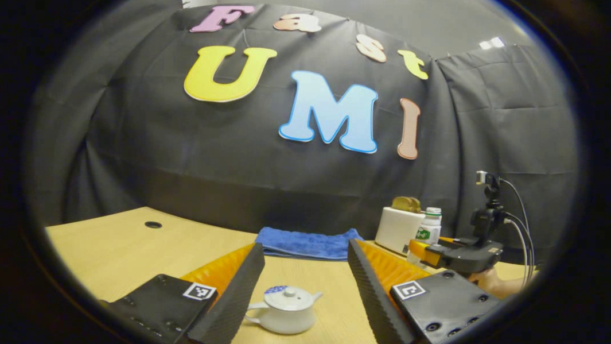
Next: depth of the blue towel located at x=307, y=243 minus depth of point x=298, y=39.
-0.143 metres
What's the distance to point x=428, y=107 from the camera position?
0.784 metres
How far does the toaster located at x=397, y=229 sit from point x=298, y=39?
0.976 metres
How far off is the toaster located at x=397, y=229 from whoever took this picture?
0.527 metres
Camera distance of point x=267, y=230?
0.560 metres
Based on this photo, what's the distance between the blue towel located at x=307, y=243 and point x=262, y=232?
0.146 metres
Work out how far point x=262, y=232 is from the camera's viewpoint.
0.530 metres
